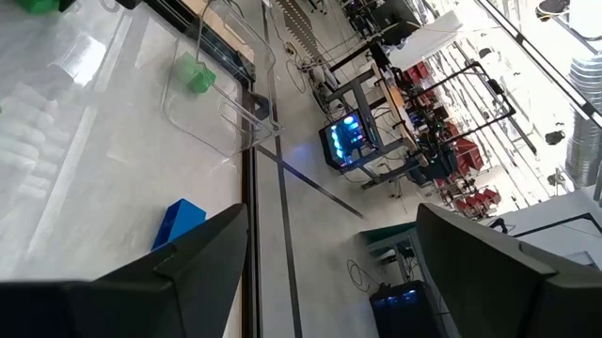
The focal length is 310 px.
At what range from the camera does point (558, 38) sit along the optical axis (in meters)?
3.421

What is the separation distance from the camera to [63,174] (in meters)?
0.303

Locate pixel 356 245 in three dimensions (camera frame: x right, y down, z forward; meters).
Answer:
(0.551, 0.750, 2.961)

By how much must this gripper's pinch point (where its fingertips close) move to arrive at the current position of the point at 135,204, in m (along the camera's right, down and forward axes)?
(-0.201, 0.023, 0.244)

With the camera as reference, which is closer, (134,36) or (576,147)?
(134,36)

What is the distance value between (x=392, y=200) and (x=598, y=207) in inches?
90.62

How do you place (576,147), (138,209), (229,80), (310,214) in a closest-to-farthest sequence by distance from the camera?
1. (138,209)
2. (229,80)
3. (310,214)
4. (576,147)

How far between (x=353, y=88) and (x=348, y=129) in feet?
1.642

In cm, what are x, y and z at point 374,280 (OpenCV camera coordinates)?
(72.1, 108.2, 293.9)

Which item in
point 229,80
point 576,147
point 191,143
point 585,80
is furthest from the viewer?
point 576,147

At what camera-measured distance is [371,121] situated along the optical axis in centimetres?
326.4

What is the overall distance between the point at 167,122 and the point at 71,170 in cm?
16.4

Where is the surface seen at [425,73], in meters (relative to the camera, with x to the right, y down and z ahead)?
(1.598, -1.208, 3.872)

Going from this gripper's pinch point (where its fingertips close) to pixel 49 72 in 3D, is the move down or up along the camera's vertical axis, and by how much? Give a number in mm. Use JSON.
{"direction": "up", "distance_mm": 125}

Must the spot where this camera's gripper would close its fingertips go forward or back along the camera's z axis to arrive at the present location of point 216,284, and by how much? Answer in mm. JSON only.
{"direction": "back", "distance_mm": 30}

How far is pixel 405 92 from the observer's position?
3.552m

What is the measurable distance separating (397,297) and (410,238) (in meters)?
0.564

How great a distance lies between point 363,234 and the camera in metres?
3.218

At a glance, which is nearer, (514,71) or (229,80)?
(229,80)

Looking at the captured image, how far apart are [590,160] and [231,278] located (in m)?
4.963

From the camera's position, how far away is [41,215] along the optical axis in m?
0.273

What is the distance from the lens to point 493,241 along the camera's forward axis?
0.074m

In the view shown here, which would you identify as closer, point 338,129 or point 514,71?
point 338,129

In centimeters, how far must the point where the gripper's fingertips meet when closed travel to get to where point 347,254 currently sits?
273.6

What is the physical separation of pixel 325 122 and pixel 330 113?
148 mm

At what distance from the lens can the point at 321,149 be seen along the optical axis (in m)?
3.310

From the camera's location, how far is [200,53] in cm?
60.5
